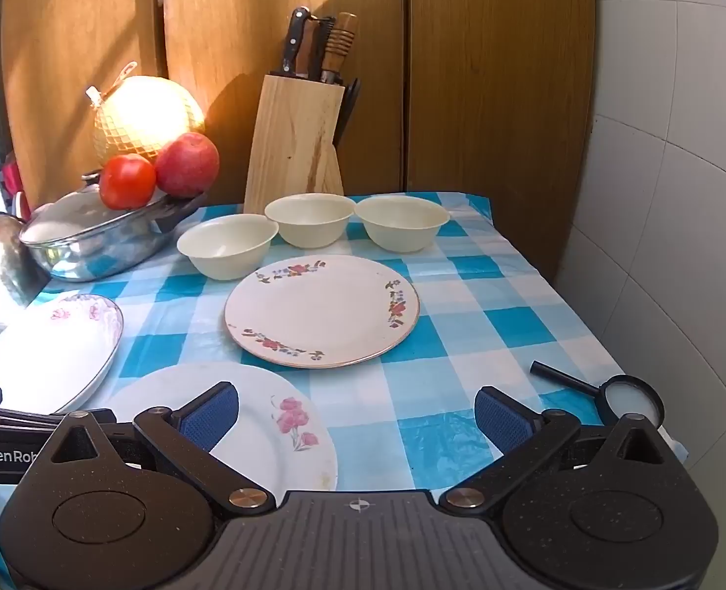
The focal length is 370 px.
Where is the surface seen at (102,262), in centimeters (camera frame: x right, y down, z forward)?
(-31.4, -4.2, 36.2)

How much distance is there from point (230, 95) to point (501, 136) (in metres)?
0.45

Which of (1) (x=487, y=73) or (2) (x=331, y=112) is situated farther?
(1) (x=487, y=73)

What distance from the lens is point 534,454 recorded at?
2.55 inches

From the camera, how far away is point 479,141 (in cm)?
56.8

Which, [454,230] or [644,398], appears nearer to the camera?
[644,398]

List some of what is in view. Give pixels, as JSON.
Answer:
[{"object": "magnifying glass", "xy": [626, 395]}]

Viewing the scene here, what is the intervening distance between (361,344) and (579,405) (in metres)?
0.18

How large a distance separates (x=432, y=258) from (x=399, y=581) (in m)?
0.41

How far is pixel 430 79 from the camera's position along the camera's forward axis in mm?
500

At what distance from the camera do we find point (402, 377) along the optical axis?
0.27 m

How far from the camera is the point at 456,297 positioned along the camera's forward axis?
0.36 metres

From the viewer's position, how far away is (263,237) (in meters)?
0.41

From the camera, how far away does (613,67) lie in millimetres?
452

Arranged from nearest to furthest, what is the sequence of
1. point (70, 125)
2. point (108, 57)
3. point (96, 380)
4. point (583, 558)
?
point (583, 558)
point (96, 380)
point (108, 57)
point (70, 125)

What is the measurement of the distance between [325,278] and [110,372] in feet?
0.76

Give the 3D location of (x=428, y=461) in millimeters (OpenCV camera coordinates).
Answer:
(41, 103, 209)

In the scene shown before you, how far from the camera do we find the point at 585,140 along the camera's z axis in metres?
0.58
